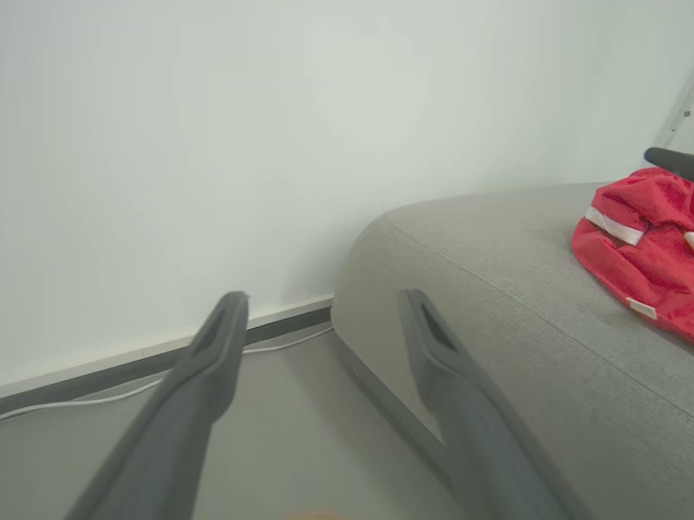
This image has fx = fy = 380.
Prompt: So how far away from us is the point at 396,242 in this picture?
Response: 57.5 centimetres.

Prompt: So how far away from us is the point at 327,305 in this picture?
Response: 84.4 centimetres.

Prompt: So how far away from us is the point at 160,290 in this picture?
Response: 58.6 centimetres.

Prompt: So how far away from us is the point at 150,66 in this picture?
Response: 42.8 centimetres.

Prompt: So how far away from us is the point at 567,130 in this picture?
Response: 101.3 centimetres.

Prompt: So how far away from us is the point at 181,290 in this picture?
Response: 61.0 centimetres.

